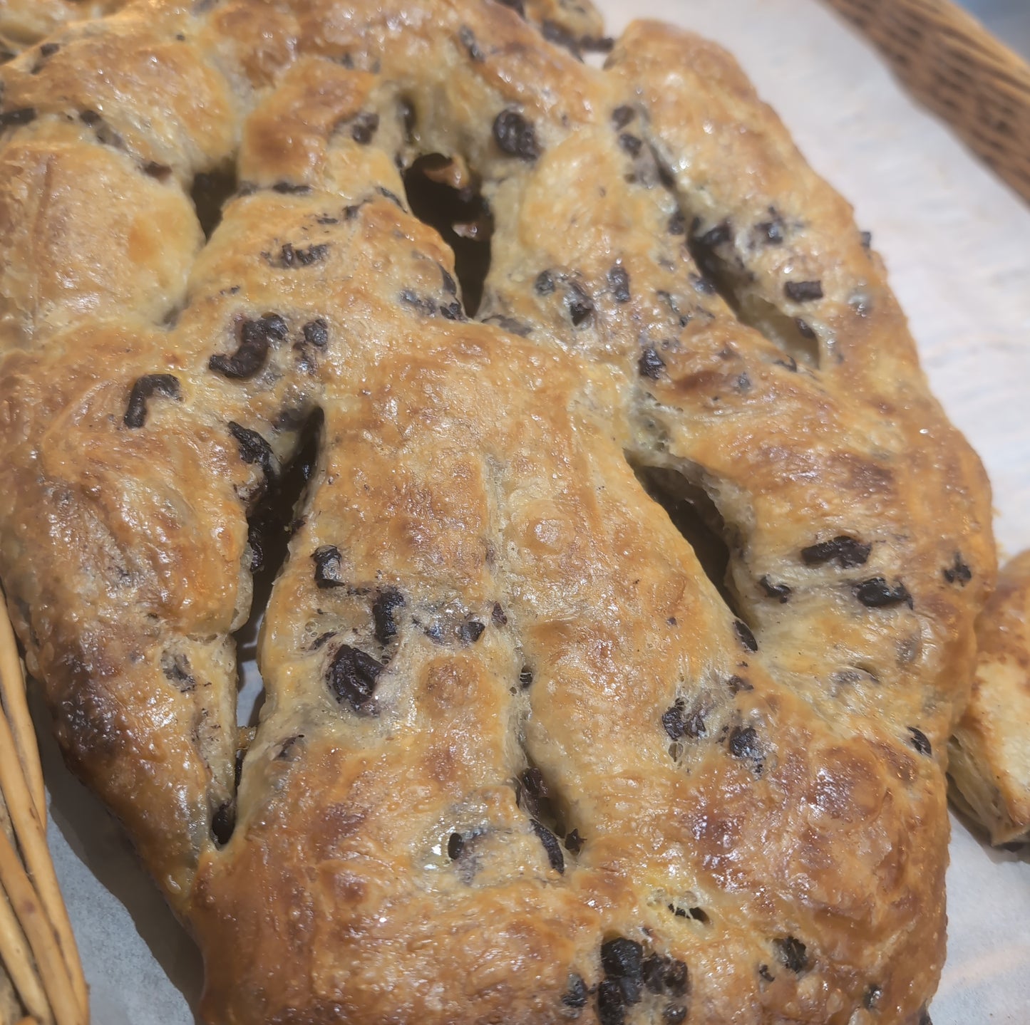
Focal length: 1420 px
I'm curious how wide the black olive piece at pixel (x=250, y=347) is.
0.9 cm

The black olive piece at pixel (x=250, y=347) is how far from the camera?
31.0 cm

